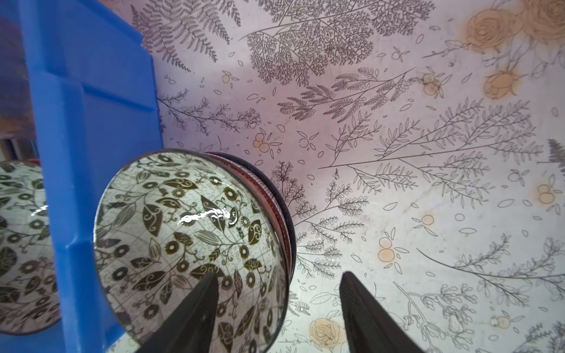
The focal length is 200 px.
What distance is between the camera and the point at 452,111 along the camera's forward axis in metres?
0.155

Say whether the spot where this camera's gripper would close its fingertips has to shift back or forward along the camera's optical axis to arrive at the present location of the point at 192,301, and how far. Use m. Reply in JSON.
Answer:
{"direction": "back", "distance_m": 0.020}

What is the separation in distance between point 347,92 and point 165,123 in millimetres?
181

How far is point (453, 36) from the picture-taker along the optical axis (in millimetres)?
153

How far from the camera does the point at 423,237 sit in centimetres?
16.3

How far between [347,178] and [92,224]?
0.586ft

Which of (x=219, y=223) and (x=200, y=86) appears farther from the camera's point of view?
(x=200, y=86)

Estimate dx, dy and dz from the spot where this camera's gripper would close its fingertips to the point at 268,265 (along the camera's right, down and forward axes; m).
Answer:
(-0.006, 0.009, 0.039)

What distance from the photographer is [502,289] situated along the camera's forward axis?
0.502 feet

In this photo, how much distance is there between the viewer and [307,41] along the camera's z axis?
17.4 centimetres

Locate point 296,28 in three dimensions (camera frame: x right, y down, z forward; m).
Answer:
(0.015, -0.119, 0.176)

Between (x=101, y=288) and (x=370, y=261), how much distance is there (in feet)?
0.627

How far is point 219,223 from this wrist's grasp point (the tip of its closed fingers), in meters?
0.073

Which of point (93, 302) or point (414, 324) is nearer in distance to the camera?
point (93, 302)

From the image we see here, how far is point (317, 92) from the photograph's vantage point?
0.174 m

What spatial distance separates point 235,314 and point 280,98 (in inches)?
6.32

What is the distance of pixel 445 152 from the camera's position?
157 mm

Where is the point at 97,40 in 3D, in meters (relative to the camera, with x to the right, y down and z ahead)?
(-0.133, -0.090, 0.145)

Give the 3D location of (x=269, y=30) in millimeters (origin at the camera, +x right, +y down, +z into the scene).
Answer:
(-9, -121, 181)

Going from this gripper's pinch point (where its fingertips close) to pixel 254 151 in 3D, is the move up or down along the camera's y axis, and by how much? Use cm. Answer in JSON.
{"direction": "up", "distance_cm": 6.9}

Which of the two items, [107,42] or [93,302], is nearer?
[93,302]

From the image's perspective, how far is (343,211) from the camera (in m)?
0.174

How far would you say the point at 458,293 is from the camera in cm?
15.9

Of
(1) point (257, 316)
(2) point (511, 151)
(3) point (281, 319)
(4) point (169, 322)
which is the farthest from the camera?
(2) point (511, 151)

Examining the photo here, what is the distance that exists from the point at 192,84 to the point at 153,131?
0.189 ft

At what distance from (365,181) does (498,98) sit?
110 millimetres

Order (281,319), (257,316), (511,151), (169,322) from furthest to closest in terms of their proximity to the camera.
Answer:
(511,151) > (257,316) > (281,319) > (169,322)
